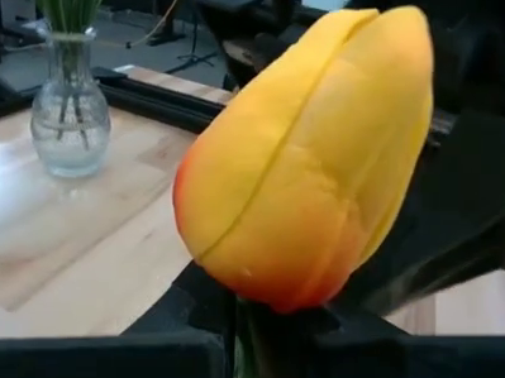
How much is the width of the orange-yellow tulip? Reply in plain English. The breadth of the orange-yellow tulip is about 0.036 meters.
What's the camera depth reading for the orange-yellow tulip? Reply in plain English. Looking through the camera, the orange-yellow tulip is about 0.068 meters away.
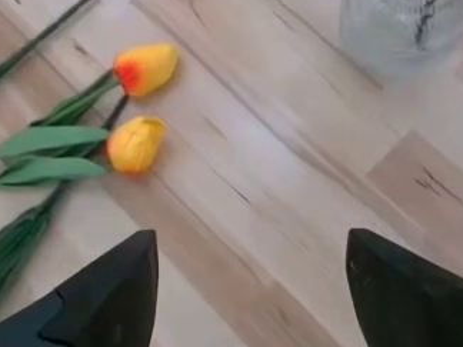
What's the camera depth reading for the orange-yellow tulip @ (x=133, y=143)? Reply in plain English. Looking through the camera, the orange-yellow tulip @ (x=133, y=143) is about 0.296 meters away.
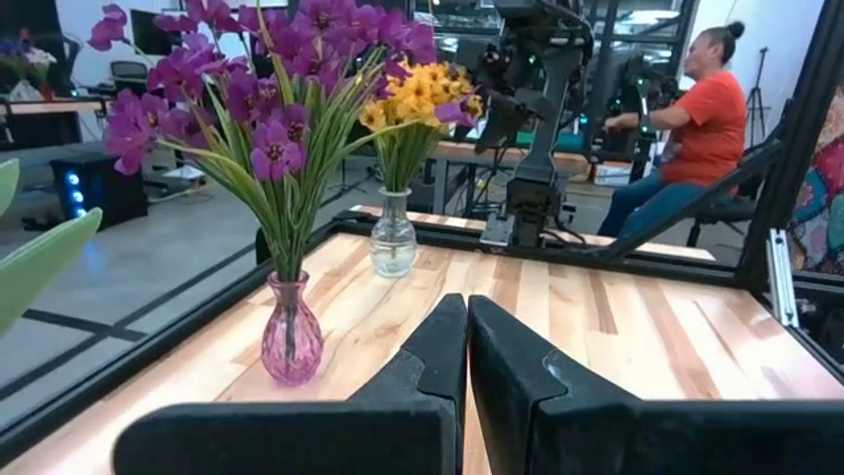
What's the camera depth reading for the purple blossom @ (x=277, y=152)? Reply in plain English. Looking through the camera, the purple blossom @ (x=277, y=152) is about 0.238 meters away.
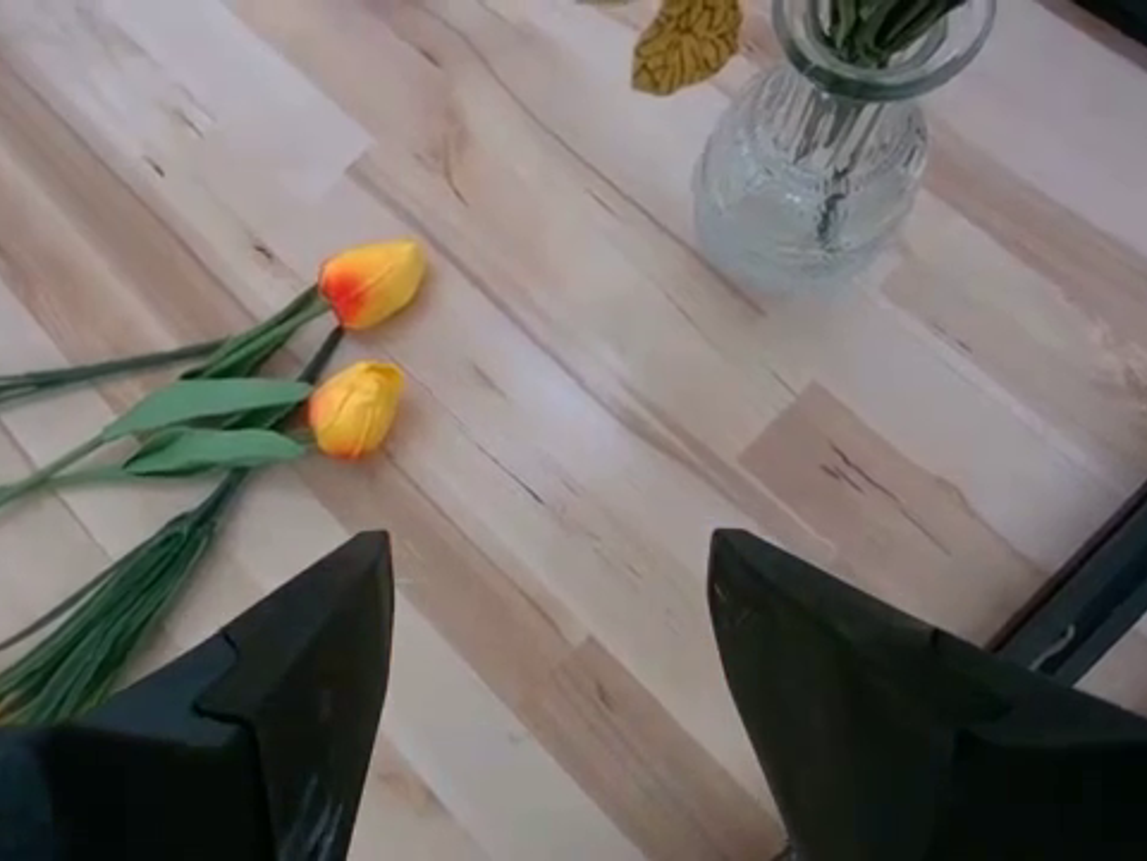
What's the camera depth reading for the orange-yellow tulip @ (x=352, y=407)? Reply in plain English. Looking through the camera, the orange-yellow tulip @ (x=352, y=407) is about 0.299 meters away.
